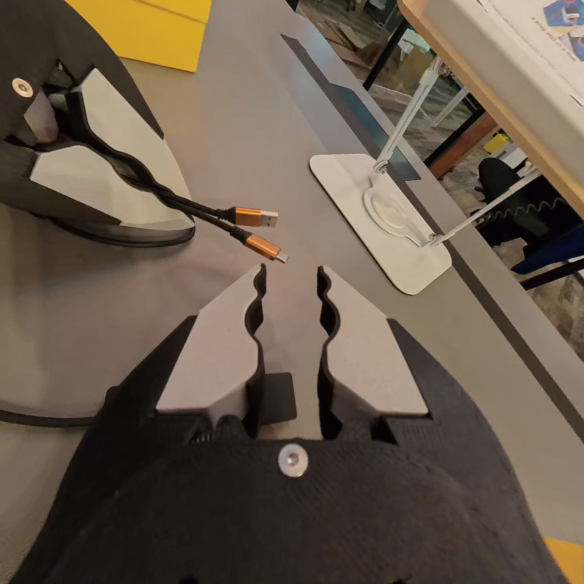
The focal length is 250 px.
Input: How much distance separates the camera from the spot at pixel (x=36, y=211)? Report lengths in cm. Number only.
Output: 11.3
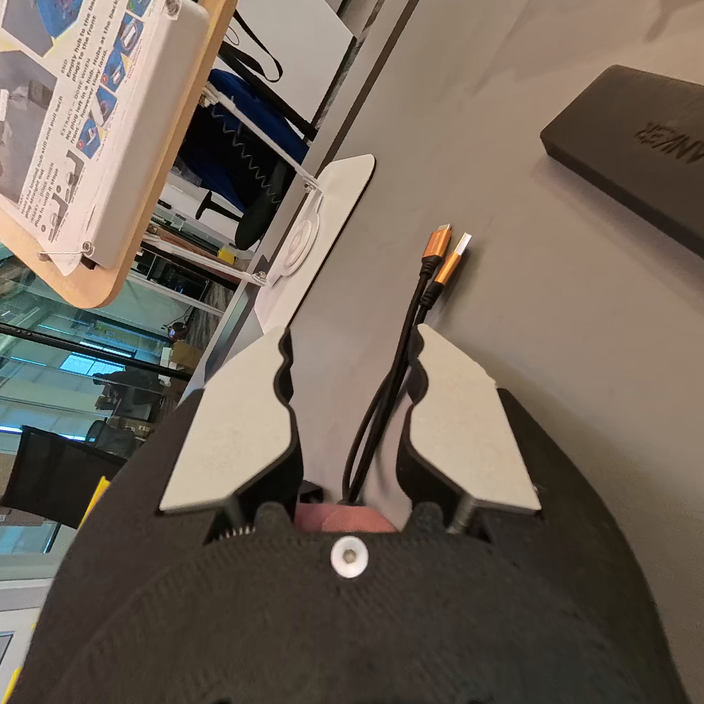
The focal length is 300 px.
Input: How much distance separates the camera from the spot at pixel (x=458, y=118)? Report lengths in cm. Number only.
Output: 20.6
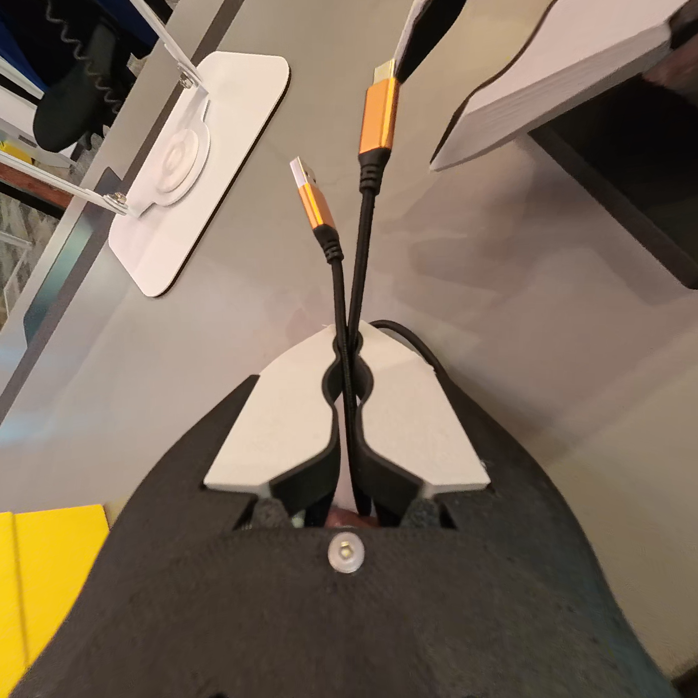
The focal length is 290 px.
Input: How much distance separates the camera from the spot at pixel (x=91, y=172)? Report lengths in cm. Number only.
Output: 41.2
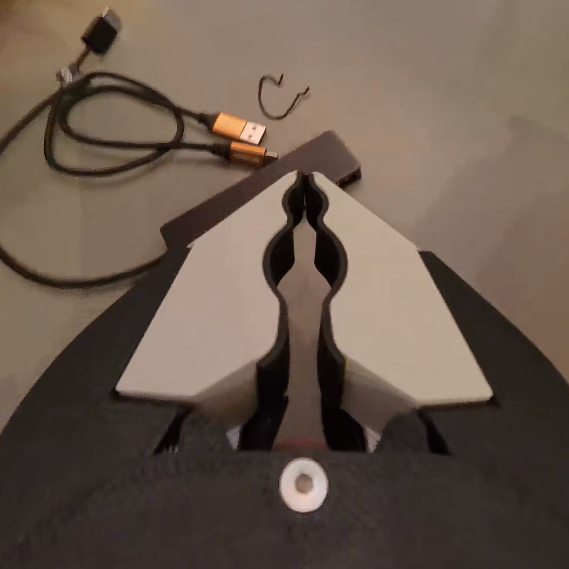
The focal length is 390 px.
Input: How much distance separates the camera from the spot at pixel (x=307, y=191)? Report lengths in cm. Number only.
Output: 12.6
